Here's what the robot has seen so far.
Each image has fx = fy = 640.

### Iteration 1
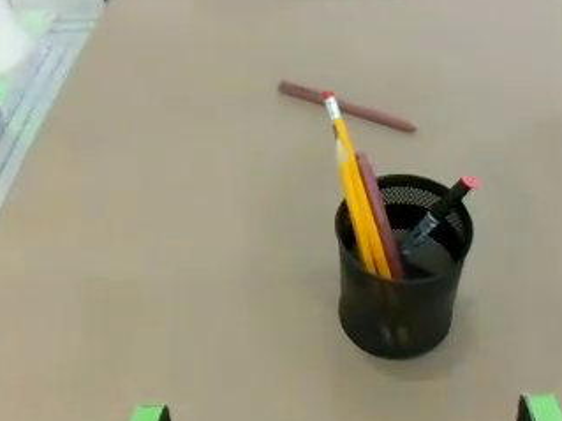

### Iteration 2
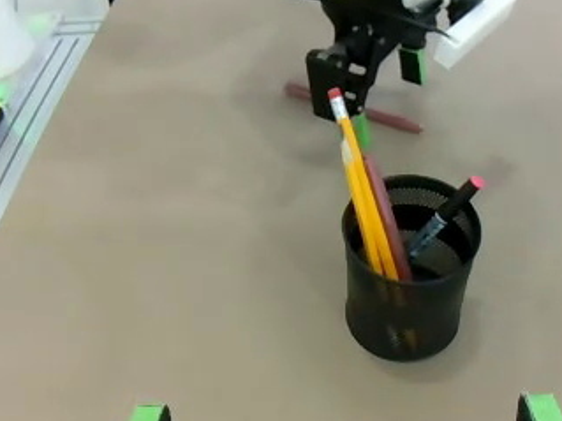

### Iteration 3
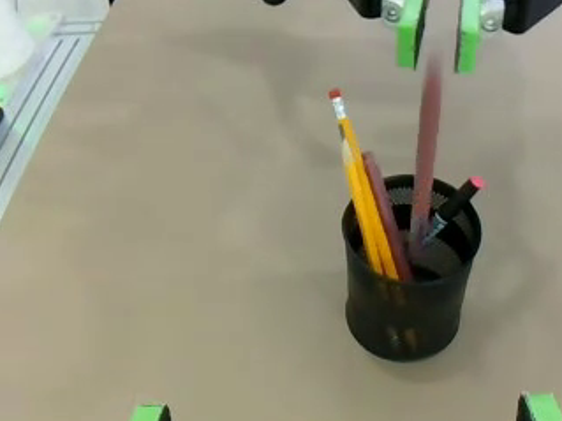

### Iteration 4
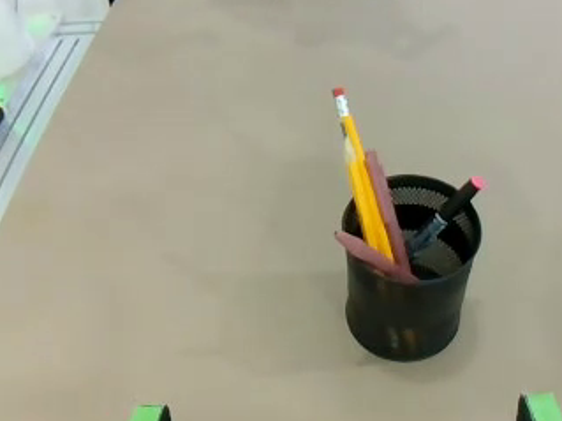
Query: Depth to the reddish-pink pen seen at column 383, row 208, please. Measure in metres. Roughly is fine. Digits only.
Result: 0.37
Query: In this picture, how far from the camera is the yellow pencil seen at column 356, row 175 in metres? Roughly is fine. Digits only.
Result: 0.38
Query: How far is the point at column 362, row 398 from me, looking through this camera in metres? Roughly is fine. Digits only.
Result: 0.41
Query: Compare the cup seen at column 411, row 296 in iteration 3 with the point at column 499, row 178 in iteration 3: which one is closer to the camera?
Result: cup seen at column 411, row 296 in iteration 3
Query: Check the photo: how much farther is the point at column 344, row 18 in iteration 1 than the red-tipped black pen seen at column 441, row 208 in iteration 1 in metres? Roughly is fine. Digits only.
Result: 0.32
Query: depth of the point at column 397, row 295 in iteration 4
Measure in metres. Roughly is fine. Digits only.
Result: 0.36
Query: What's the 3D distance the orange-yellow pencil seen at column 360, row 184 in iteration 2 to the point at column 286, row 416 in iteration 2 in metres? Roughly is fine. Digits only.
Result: 0.16
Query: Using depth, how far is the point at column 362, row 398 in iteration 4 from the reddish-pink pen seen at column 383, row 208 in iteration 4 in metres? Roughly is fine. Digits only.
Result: 0.13
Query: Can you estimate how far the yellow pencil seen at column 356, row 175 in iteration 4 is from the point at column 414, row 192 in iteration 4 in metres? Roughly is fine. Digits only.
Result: 0.04
